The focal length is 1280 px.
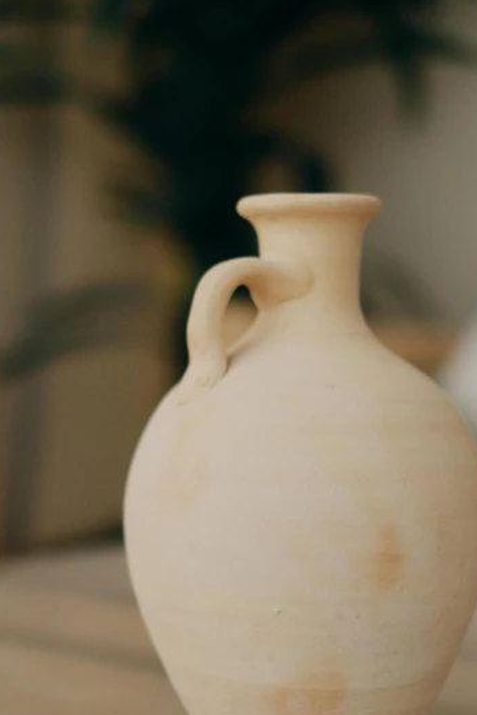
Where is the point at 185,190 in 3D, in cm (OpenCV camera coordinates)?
(-10, -31, 237)

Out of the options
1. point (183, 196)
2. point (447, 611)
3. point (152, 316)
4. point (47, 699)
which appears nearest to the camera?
point (447, 611)

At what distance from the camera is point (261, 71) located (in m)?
2.52

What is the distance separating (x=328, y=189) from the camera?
2491 mm

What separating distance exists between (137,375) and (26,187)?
1.79 ft

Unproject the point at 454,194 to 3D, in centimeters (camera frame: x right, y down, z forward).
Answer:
(45, -34, 266)

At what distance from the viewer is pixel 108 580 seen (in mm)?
1152

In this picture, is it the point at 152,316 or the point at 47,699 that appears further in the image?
the point at 152,316

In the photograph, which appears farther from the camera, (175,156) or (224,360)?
(175,156)

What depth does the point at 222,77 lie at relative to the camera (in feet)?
7.89

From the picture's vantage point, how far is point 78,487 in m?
2.92

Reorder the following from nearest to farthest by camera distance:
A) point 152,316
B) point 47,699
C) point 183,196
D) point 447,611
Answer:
1. point 447,611
2. point 47,699
3. point 183,196
4. point 152,316

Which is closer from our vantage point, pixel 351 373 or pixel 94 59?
pixel 351 373

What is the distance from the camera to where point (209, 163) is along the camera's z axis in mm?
2410

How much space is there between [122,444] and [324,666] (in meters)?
2.48

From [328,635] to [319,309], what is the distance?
15 centimetres

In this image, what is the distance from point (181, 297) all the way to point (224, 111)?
363mm

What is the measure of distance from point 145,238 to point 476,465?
2547mm

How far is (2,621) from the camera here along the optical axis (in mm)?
967

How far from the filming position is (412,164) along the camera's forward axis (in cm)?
272

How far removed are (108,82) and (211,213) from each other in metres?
0.71

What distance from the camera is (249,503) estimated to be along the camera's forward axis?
554mm

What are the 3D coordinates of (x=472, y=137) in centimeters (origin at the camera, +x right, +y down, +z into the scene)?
(48, -45, 262)
